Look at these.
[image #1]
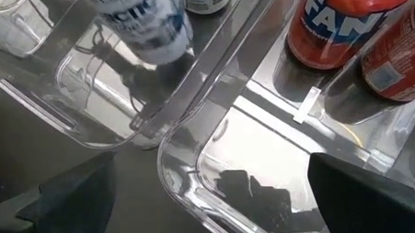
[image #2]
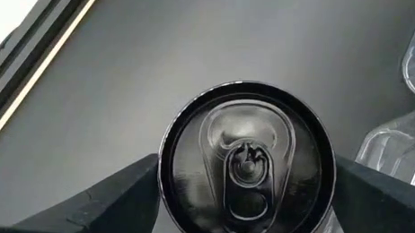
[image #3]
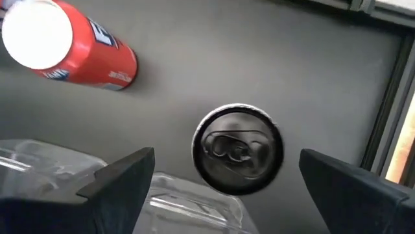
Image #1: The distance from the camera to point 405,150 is 27.8 cm.
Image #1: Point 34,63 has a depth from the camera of 32.2 cm.
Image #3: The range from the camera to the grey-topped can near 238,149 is 12.3 cm.
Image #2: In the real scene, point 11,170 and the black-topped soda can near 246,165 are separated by 22.8 cm, point to point.
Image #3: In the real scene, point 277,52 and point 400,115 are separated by 16.9 cm, point to point.
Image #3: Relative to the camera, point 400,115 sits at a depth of 25.7 cm.
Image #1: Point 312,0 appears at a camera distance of 21.6 cm.
